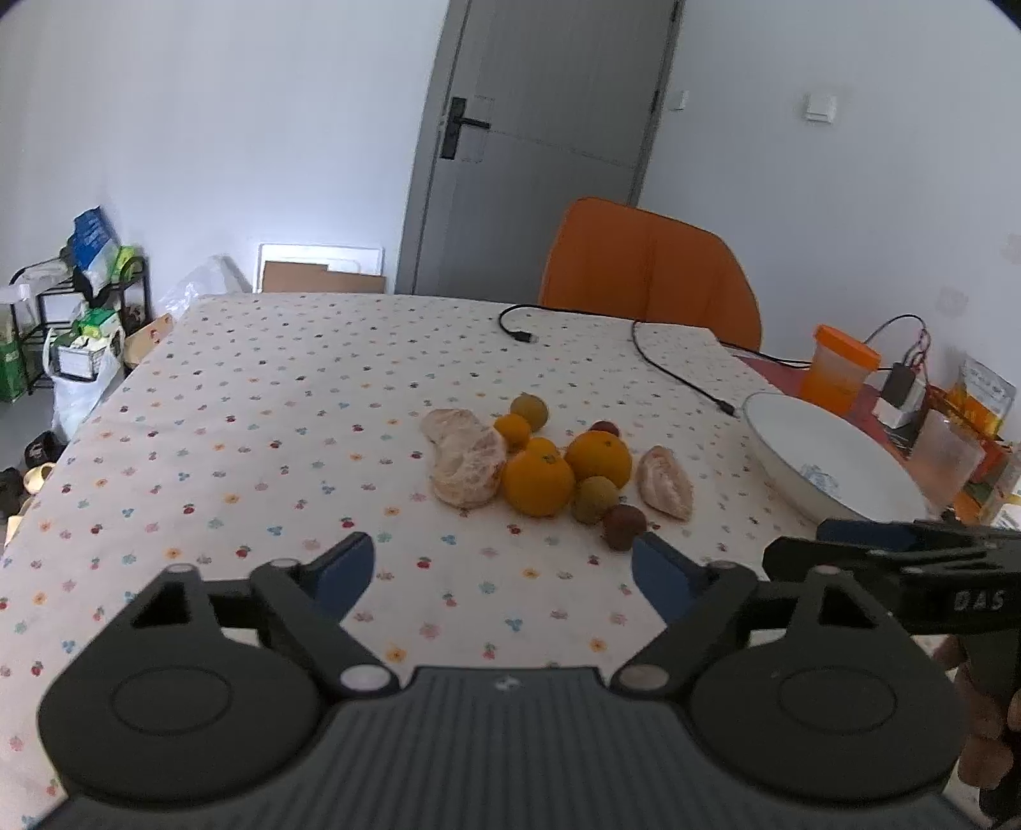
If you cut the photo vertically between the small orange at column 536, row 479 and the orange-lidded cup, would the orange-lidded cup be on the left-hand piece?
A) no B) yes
A) no
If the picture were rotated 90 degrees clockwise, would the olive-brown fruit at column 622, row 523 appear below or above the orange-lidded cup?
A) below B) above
B) above
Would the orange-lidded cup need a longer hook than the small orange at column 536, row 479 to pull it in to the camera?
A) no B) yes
B) yes
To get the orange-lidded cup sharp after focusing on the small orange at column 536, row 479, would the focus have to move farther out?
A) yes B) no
A) yes
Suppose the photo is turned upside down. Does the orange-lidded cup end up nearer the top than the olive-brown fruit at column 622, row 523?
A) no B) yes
A) no
